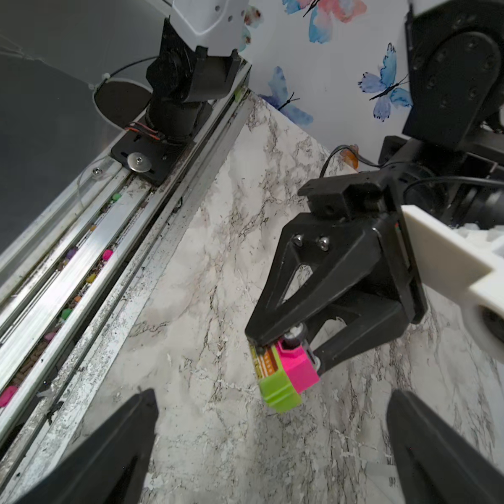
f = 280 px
| gap fingertips the truck at (x=289, y=371) | 42 millimeters |
